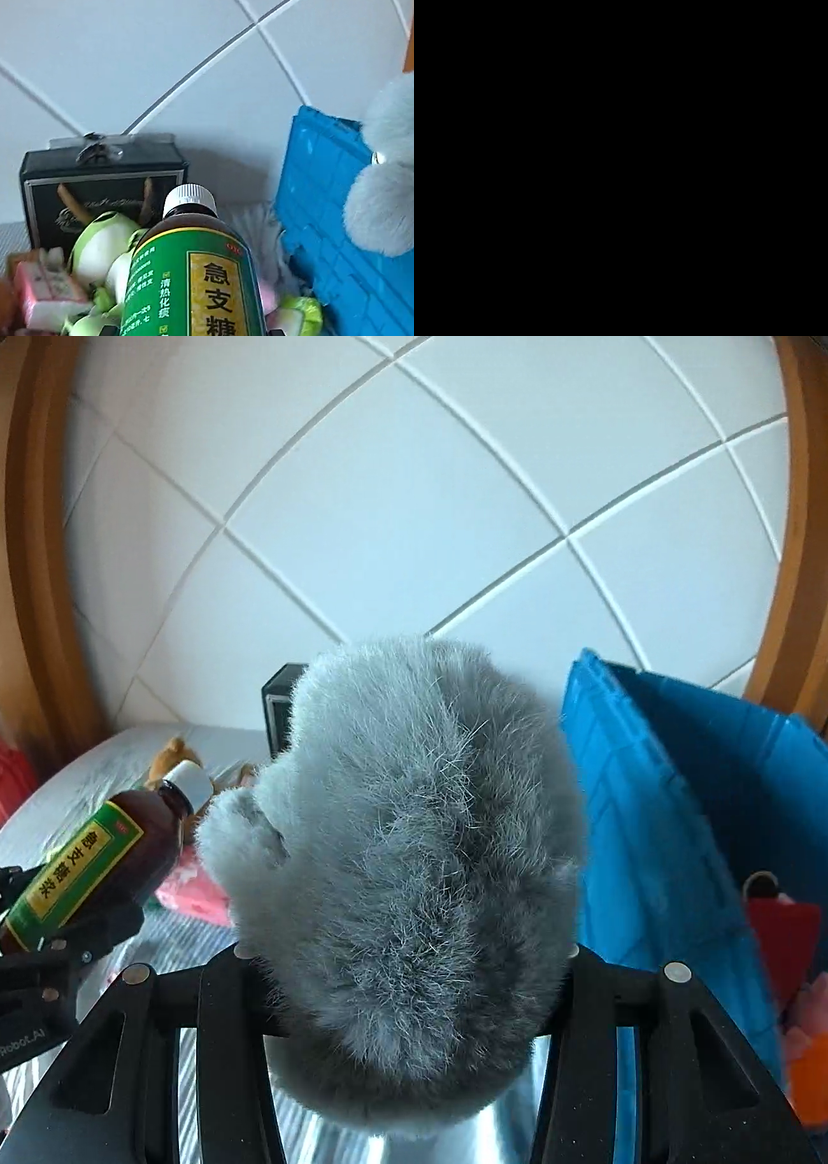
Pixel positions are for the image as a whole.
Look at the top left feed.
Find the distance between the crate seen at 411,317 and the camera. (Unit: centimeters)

29.3 cm

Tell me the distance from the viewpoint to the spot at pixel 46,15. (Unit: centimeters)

52.1 cm

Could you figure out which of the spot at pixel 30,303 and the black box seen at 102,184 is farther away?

the black box seen at 102,184

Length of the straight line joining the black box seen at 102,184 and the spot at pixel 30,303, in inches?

8.6 in

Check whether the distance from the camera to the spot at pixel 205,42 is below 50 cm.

no

